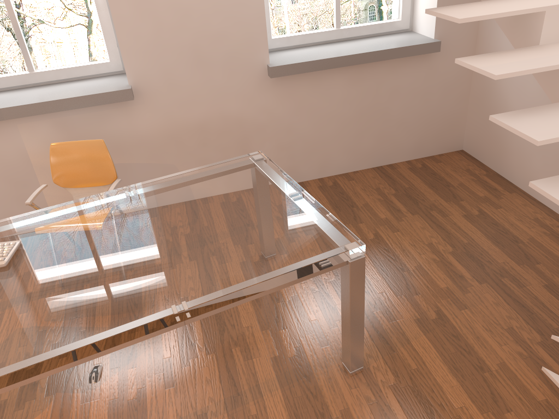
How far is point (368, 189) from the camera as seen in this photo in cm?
383

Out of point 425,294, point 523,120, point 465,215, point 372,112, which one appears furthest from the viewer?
point 372,112

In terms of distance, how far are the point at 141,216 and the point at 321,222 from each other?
858 mm

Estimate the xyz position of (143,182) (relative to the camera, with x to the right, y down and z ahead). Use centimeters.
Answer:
(-73, -14, 260)

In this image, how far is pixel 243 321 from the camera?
2.70m

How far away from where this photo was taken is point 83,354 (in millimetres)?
1623

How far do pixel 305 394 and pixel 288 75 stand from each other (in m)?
2.18

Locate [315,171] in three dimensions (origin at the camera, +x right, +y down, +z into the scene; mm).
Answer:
(296, -319, 4011)

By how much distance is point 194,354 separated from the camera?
2524mm

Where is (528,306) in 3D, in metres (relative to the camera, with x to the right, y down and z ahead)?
(1.35, 0.53, 2.63)

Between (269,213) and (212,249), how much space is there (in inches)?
13.5

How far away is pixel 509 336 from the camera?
8.06ft

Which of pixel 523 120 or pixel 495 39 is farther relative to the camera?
pixel 495 39

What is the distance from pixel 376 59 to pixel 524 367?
7.56 ft

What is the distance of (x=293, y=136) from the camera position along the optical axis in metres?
3.80

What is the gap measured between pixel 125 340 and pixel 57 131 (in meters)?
2.16

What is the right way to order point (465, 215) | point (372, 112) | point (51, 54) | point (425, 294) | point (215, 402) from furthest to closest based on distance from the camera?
point (51, 54)
point (372, 112)
point (465, 215)
point (425, 294)
point (215, 402)

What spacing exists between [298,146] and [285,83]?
1.72ft

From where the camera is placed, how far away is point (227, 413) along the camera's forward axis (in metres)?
2.21

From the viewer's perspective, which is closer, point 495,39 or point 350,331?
point 350,331

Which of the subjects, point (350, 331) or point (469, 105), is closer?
point (350, 331)

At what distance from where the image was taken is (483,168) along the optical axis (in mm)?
3969

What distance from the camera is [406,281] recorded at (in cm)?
288
